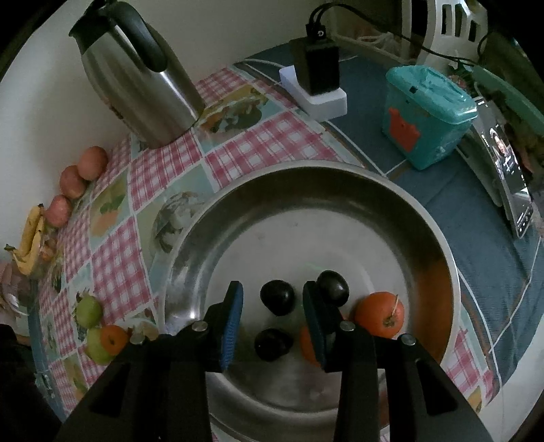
Out of the orange @ 380,313 and the dark plum @ 277,296, which is closer in? The orange.
How distant is the surface at 272,55 from the orange @ 380,313? Report lengths in cm. ~46.9 centimeters.
The surface at 94,187: less than 20 centimeters from camera? True or false? False.
In this picture, how far from the camera is the steel bowl @ 424,217? Report lengths in cm. ~12.3 centimeters.
How far from the camera would you say the surface at 375,275 is? Report lengths in cm. ~15.0 centimeters.
Work out how far the steel bowl @ 424,217 is from the dark plum @ 277,296. Report lengths in cm. ~12.4 centimeters.
